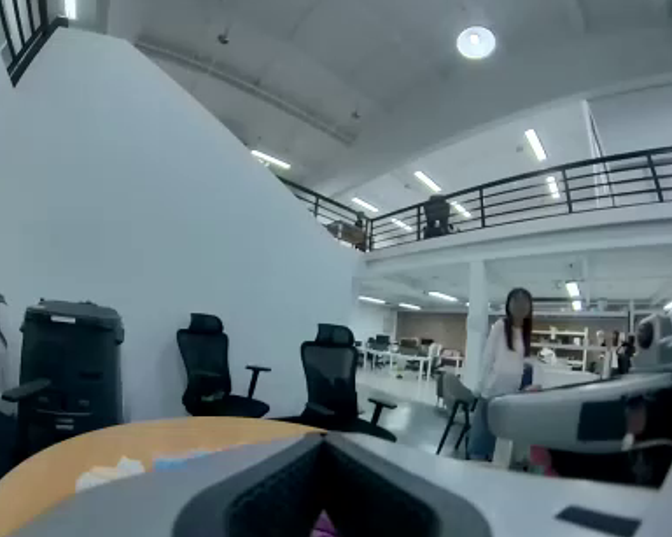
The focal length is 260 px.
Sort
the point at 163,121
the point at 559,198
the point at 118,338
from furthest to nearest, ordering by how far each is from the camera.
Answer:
the point at 559,198 → the point at 163,121 → the point at 118,338

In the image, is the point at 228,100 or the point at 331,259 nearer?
the point at 331,259

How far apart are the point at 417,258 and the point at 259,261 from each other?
9.758 ft

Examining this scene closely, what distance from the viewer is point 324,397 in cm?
175.4

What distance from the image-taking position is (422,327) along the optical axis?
18.343 feet

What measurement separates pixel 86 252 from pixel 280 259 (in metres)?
1.808

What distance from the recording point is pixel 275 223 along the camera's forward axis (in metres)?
2.834

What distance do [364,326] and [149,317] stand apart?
447.9 centimetres

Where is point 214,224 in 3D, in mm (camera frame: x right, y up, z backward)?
(-1111, 422, -2301)

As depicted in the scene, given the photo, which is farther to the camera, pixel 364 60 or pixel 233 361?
pixel 364 60

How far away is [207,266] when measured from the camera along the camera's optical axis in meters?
2.208

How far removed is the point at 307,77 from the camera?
4185mm

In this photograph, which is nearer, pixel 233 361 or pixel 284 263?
pixel 233 361

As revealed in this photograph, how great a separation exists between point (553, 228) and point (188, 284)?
4268 millimetres

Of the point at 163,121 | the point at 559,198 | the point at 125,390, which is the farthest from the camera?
the point at 559,198

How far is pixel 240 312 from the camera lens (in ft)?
7.841

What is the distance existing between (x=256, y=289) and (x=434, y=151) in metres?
3.950

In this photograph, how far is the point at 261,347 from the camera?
250.6 cm

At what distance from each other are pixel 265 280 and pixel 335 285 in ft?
3.491

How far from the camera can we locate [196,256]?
214.3 centimetres

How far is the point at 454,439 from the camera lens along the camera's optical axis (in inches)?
89.41

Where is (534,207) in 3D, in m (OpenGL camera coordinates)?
(3.011, 1.005, -3.520)

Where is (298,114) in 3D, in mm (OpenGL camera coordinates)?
(-668, 2864, -4591)
